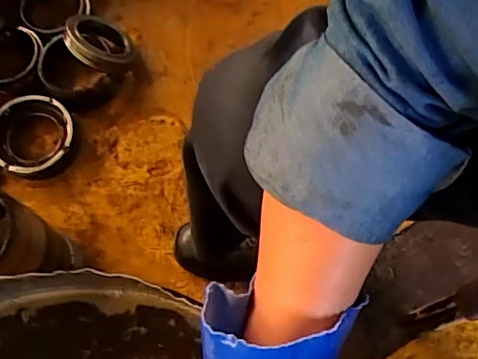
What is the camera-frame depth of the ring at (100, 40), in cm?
81.0
